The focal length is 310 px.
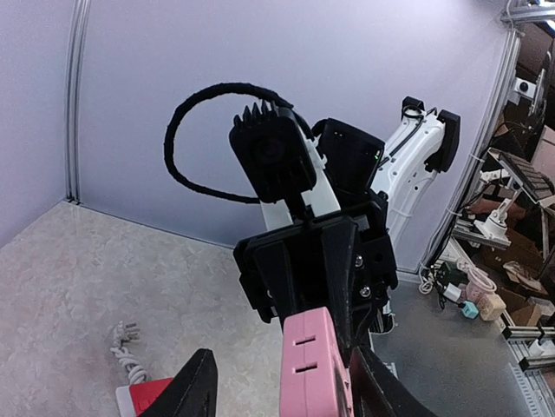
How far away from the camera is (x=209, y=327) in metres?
0.498

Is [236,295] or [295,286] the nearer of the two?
[295,286]

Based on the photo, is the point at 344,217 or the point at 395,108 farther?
the point at 395,108

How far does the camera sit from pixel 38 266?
0.480 metres

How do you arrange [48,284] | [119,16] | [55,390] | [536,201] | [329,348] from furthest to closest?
[119,16], [536,201], [48,284], [55,390], [329,348]

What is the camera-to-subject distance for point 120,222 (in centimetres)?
69.0

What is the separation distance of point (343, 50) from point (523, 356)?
85.7 centimetres

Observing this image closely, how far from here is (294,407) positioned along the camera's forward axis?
2.92 inches

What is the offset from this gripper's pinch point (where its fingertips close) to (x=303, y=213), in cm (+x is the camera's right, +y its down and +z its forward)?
(1.4, -4.8, 9.6)

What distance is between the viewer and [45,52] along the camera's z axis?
0.491 metres

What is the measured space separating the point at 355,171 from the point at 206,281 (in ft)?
1.451

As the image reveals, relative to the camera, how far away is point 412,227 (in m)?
0.736

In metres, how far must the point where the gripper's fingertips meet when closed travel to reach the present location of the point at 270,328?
0.464

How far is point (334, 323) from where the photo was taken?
0.125 m

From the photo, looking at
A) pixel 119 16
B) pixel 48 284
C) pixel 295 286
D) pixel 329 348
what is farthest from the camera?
pixel 119 16

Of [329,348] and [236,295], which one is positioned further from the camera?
[236,295]

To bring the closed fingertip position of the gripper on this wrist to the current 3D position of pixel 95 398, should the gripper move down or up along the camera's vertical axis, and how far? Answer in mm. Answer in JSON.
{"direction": "down", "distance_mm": 212}

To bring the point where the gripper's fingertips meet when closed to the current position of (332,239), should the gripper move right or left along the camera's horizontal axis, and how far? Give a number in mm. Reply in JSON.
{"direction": "right", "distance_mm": 28}

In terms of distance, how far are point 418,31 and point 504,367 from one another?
2.561ft

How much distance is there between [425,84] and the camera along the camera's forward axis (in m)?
0.587

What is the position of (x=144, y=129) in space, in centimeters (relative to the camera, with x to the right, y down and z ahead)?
(-32.5, -19.4, 67.9)

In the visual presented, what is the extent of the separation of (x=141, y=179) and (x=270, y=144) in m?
0.679

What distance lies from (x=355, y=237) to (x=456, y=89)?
0.622 meters

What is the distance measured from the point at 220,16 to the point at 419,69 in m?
0.444

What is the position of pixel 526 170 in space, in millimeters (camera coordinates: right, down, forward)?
(626, -97, 592)

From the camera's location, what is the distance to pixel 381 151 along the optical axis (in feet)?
0.825

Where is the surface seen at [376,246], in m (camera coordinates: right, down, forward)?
(0.061, 0.023, 0.183)
